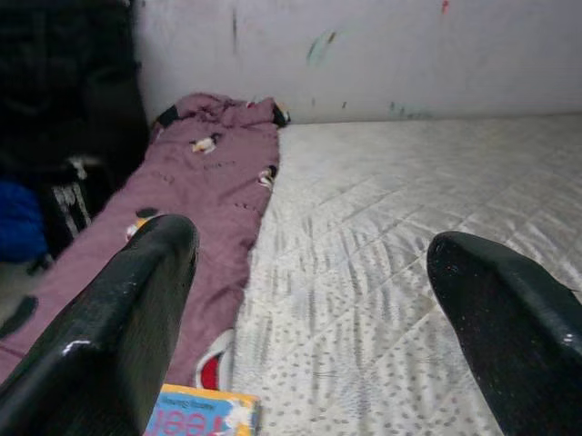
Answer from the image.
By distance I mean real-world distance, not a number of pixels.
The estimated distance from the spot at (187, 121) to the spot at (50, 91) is 43.5 centimeters.
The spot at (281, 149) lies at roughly 124.1 centimeters from the camera.
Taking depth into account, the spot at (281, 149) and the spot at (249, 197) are 38.1 centimeters apart.
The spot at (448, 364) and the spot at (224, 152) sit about 87.1 centimeters from each other.
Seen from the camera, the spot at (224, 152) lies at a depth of 115.0 centimeters.
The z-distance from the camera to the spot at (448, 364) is 51.4 centimeters.
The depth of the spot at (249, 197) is 91.0 centimeters.
